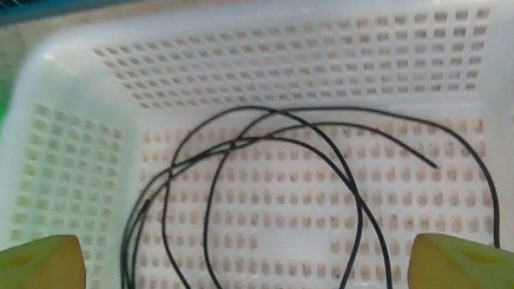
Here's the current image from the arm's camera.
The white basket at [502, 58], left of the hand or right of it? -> Right.
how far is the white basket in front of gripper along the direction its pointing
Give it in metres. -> 0.179 m.
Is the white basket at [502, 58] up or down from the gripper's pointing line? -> Down.
